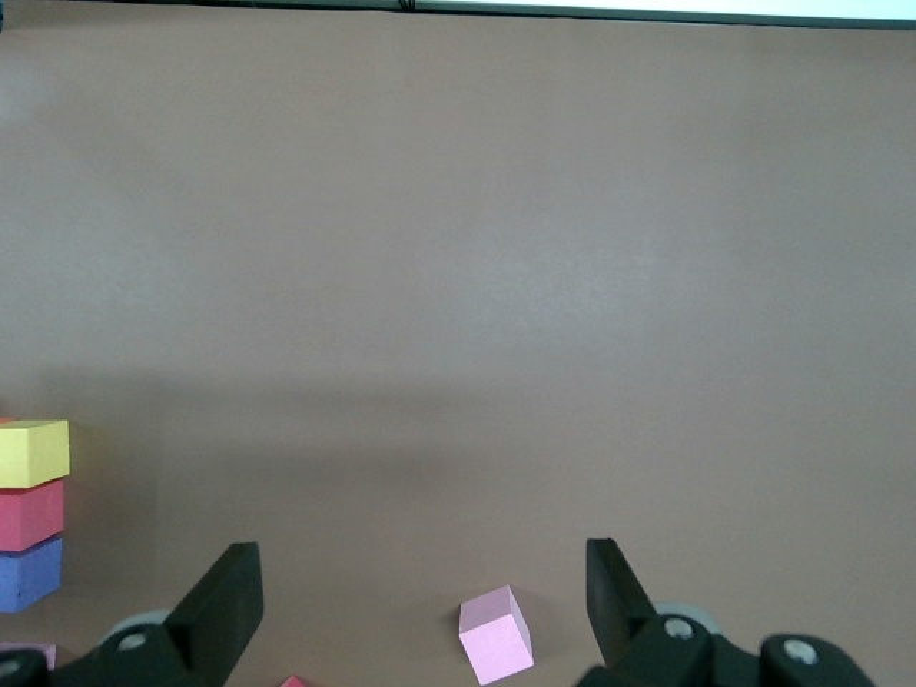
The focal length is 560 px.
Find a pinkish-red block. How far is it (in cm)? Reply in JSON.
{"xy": [30, 511], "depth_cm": 59.0}
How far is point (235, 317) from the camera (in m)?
0.627
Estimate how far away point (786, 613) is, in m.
0.623
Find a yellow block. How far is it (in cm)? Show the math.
Pixel: (33, 444)
Opposite edges: (35, 421), (35, 485)
Apparent size = 485 - 421 = 64 px
Physical size ≈ 6.9 cm
Distance from the camera = focal length × physical size / apparent size = 560 × 6.9 / 64 = 60.4 cm
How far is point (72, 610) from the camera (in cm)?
64.5
